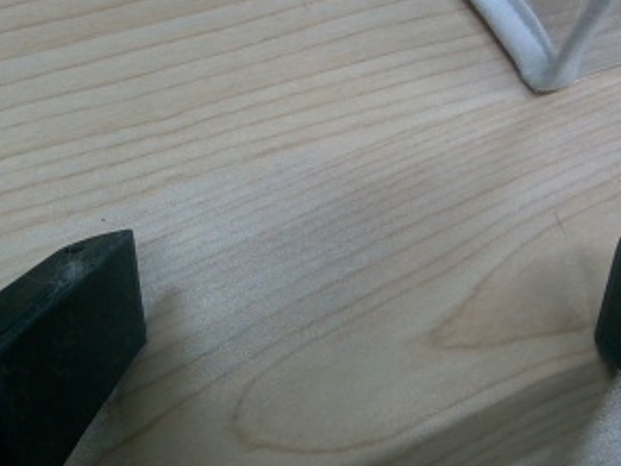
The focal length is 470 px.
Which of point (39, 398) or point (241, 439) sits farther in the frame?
point (241, 439)

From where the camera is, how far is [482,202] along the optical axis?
0.116m

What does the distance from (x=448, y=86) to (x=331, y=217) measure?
0.053 metres

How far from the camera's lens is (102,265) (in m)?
0.077

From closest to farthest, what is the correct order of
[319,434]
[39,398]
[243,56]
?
[39,398], [319,434], [243,56]

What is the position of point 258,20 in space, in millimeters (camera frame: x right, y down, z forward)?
(-16, -66, 145)

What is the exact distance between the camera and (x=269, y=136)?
0.417 feet

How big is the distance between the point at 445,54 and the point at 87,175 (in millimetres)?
106

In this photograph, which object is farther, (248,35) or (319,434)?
(248,35)

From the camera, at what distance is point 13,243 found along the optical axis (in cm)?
11.5

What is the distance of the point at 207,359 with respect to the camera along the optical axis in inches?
4.04

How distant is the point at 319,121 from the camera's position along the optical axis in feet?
0.422

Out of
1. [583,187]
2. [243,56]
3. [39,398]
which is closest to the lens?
[39,398]

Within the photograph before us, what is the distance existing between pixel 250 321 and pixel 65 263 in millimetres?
42

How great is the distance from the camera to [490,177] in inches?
4.70

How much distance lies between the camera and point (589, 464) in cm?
9.0

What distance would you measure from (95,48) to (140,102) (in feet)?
0.086

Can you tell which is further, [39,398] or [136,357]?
[136,357]

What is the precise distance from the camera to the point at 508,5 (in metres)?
0.141

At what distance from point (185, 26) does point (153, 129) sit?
0.039 m

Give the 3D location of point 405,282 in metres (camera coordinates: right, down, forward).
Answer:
(0.022, 0.012, 0.108)

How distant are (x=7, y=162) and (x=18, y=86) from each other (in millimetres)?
26

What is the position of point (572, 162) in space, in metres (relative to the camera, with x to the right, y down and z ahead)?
(0.069, -0.019, 0.120)
